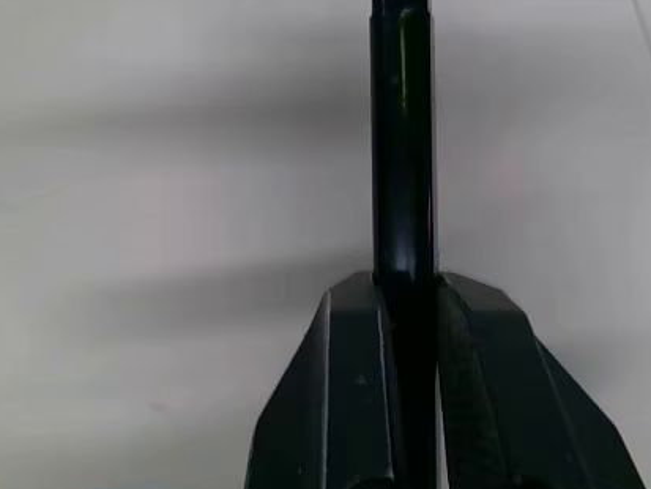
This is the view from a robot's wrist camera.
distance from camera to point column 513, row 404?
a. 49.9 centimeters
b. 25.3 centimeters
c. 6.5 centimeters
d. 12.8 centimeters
c
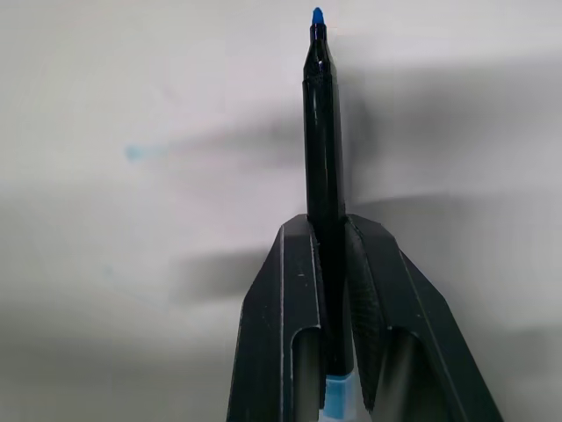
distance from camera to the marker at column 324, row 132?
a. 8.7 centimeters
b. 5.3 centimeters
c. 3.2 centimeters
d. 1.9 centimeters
a
